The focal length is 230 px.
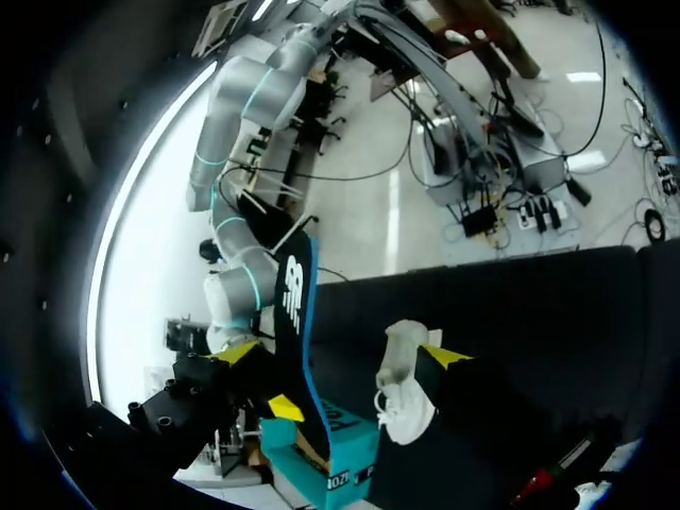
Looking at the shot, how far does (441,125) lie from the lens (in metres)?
1.06

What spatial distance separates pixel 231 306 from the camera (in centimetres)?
38.5

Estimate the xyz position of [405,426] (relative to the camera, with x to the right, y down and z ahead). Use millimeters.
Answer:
(132, 337, 352)

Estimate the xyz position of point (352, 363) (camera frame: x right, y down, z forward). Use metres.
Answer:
(0.034, 0.295, 0.595)

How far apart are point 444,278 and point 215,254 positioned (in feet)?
9.58

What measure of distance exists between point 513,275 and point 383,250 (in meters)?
1.35

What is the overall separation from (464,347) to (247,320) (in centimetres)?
44.7

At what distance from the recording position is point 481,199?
985 mm

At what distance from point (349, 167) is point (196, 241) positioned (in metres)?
2.24

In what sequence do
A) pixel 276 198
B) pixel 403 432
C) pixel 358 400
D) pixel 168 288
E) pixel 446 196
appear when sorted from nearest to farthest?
pixel 403 432, pixel 358 400, pixel 446 196, pixel 168 288, pixel 276 198

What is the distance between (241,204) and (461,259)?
185.6cm

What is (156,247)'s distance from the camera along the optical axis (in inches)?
88.27

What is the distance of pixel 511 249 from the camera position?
83.4 centimetres

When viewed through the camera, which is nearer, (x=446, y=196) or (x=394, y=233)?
(x=446, y=196)

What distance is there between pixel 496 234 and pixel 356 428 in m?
1.02

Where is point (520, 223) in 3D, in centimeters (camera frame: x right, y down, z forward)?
(85.5, -17.8, 80.6)

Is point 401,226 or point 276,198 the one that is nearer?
point 401,226

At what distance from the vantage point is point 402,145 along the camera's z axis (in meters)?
1.80

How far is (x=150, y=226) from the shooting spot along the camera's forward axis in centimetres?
219.3

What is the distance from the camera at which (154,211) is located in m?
2.24

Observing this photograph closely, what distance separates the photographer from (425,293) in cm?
48.4

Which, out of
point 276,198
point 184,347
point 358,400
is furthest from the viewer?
point 276,198

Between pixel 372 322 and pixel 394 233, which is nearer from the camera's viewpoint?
pixel 372 322
